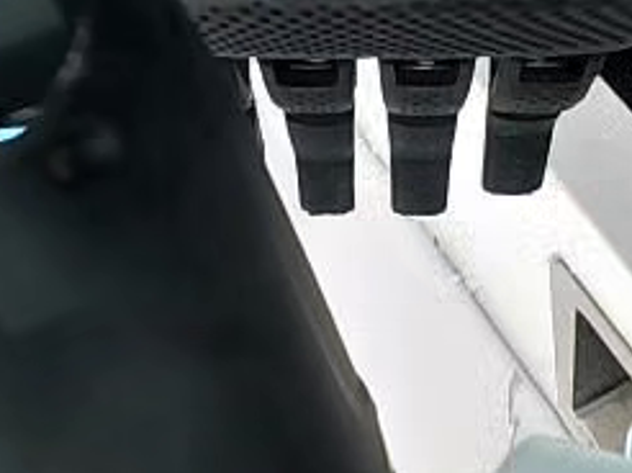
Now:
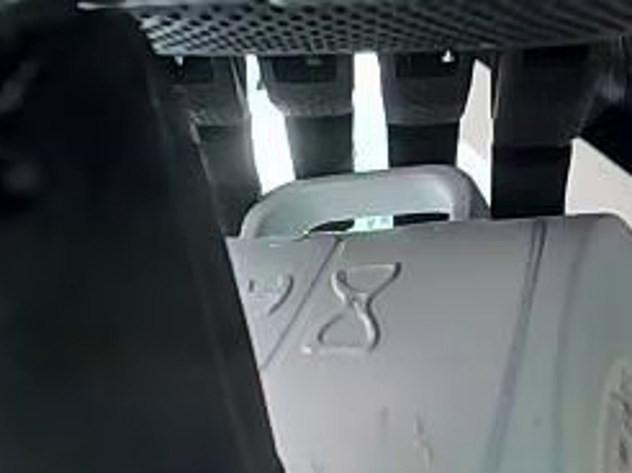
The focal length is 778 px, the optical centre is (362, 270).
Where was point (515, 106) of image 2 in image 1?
on the gripper
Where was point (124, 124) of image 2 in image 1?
on the gripper
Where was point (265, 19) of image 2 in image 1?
on the gripper
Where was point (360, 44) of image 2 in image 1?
on the gripper
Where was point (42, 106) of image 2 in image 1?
on the gripper
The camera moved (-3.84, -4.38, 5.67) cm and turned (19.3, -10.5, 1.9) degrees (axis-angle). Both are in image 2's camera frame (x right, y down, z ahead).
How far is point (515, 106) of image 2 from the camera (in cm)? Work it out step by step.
Match in image 1: it moves with the camera, so can't triangulate
Depth by eye ≈ 12.2 cm
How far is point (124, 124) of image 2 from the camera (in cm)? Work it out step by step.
Match in image 1: it moves with the camera, so can't triangulate
Depth by eye ≈ 5.1 cm
